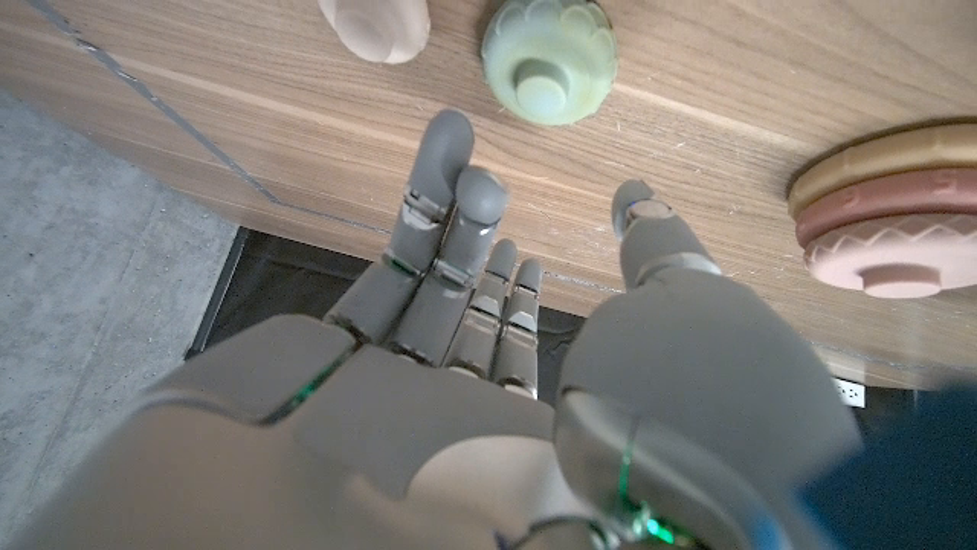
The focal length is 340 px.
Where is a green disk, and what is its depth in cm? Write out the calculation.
Pixel: (551, 57)
Endpoints: (483, 63), (617, 63)
Apparent span = 617 − 483 = 134 px
Real span ≈ 6.1 cm
Distance from the camera = focal length × real span / apparent span = 340 × 6.1 / 134 = 15.5 cm
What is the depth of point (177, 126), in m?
0.350
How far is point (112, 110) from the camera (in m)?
0.351
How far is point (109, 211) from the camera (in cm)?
50.7
